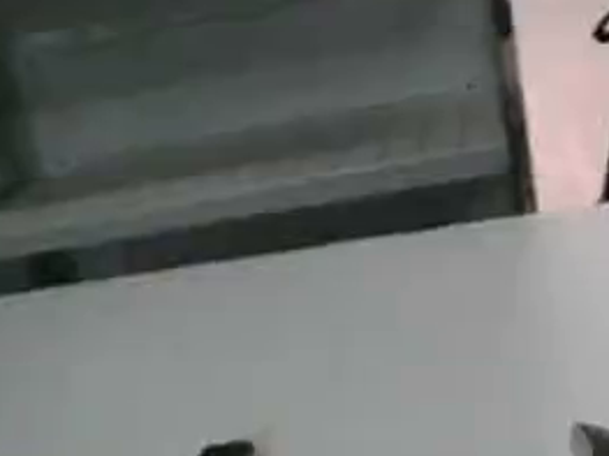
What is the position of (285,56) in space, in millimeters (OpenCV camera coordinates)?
(-27, -298, 1389)

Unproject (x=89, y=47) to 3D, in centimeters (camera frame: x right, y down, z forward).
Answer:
(-37.8, -32.0, 146.6)

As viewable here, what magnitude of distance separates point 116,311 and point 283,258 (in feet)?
0.436

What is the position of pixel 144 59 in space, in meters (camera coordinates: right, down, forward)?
(-0.278, -0.298, 1.448)

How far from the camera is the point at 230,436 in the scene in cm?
38.9

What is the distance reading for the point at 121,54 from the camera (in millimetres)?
1457

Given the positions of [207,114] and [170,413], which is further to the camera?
[207,114]

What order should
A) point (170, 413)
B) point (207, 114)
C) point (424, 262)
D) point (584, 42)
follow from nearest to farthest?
point (170, 413), point (424, 262), point (584, 42), point (207, 114)

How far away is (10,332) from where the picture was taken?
61.7 cm

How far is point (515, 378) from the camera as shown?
0.367 m

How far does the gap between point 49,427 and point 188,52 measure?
3.490ft

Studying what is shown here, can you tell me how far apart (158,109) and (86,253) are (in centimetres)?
32.3

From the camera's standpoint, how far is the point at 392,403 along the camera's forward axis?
1.236 ft

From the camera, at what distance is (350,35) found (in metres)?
1.350

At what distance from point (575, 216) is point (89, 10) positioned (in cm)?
112.6

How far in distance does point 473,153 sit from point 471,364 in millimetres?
652

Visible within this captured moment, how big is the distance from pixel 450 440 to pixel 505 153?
0.706m

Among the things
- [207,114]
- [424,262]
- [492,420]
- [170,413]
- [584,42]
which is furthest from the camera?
[207,114]

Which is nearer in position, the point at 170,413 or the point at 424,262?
the point at 170,413

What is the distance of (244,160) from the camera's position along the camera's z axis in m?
1.268

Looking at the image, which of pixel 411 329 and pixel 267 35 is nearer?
pixel 411 329

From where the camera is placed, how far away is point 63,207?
1.298m

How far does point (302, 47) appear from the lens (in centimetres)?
137.6
